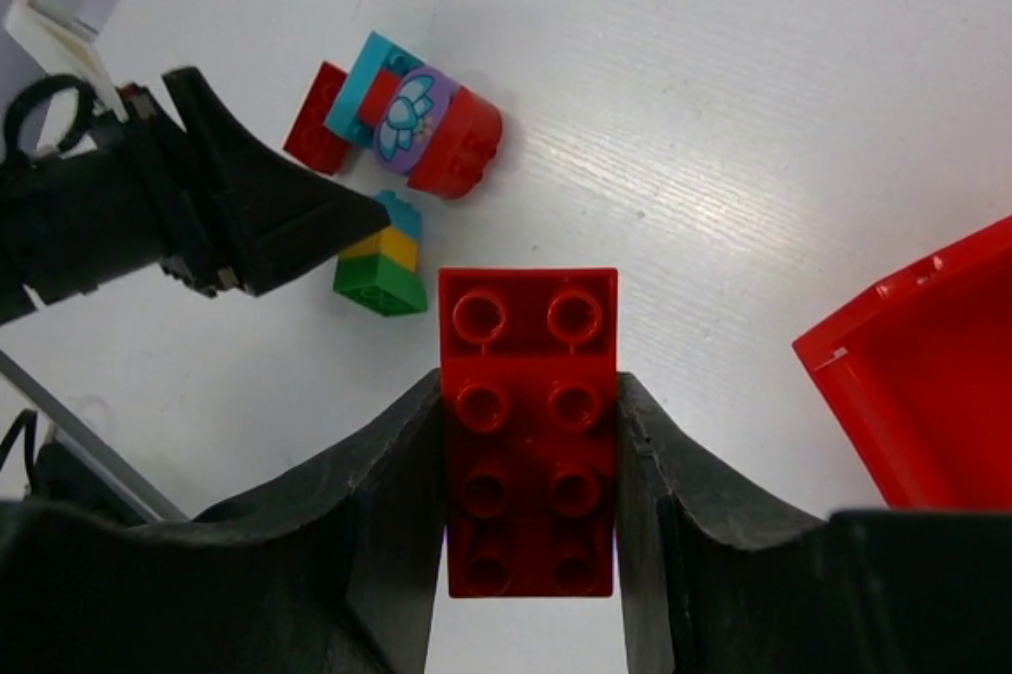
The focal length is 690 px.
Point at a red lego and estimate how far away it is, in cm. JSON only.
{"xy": [530, 356], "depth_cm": 12.6}
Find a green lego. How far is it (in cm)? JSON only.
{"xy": [374, 278], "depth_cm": 37.5}
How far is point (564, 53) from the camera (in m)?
0.38
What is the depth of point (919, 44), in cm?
30.6
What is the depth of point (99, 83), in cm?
28.1
